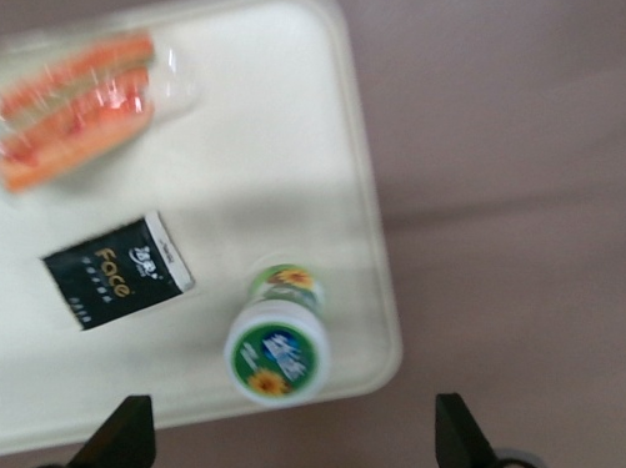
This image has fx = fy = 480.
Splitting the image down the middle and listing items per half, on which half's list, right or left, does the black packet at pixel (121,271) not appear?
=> right
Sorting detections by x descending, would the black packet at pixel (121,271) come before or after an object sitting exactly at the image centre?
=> after
